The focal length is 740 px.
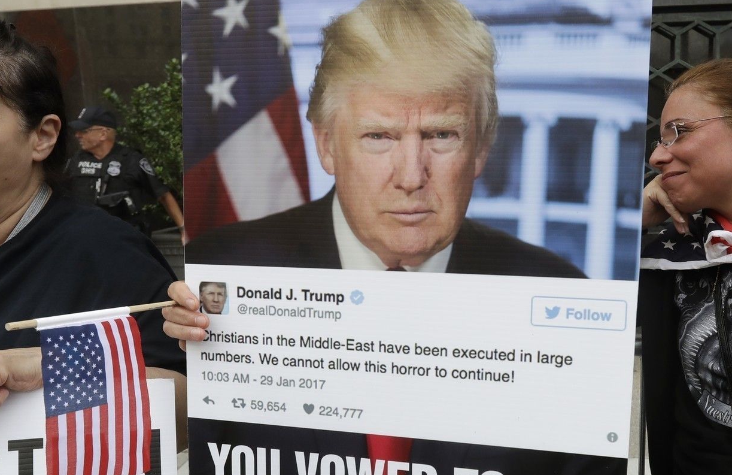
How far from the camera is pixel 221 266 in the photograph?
5.15ft

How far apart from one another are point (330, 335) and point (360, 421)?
0.19m

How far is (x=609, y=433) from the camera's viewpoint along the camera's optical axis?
1.29 metres

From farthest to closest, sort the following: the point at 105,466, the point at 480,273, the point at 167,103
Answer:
the point at 167,103
the point at 105,466
the point at 480,273

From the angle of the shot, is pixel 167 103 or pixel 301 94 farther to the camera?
pixel 167 103

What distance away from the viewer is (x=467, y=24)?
1.36 metres

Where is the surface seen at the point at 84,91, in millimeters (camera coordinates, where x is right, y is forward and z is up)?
(-3004, 8234, 1557)

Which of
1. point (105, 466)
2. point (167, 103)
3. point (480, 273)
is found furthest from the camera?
point (167, 103)

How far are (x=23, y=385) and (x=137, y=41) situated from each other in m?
7.04

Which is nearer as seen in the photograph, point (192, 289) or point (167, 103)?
point (192, 289)

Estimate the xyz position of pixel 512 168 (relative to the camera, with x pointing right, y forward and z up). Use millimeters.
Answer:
(269, 1337, 126)

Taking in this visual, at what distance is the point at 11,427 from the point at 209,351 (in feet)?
1.50

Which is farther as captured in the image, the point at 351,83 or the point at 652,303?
the point at 652,303

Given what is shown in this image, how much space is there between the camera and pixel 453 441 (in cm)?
141

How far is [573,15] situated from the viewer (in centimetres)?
127

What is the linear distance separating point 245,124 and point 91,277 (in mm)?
552

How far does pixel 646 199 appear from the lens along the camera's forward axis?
73.2 inches

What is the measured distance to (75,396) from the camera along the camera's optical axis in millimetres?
1591

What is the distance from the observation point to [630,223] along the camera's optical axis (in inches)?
49.7

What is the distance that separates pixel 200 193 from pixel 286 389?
0.44m

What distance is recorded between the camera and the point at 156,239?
741cm

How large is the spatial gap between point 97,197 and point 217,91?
5609mm

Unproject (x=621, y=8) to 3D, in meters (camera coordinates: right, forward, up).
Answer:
(0.44, 1.24, 0.39)
